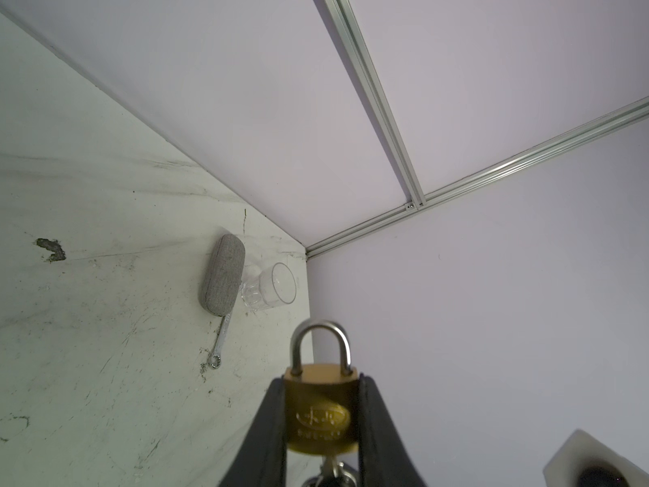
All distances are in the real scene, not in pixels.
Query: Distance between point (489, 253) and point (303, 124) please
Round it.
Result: 0.53 m
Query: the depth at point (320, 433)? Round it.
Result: 0.07 m
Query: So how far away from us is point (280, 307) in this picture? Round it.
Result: 0.68 m
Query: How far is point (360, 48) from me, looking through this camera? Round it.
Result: 0.44 m
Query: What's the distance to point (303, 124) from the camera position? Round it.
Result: 0.57 m
